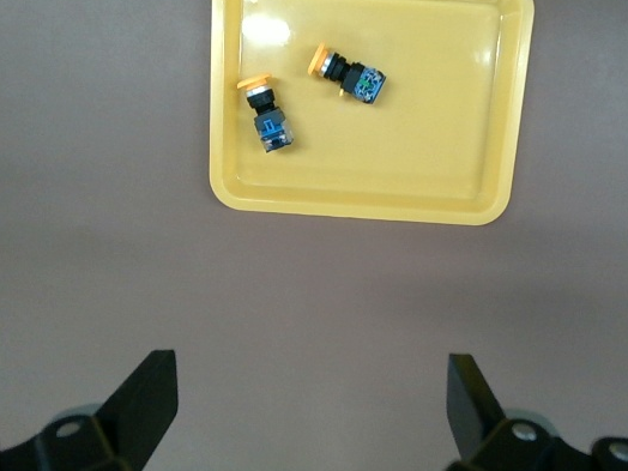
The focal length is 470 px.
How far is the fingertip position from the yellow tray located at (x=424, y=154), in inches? 15.7 inches
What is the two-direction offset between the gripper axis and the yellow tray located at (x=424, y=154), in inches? right: 4.1 inches, up: 2.5 inches
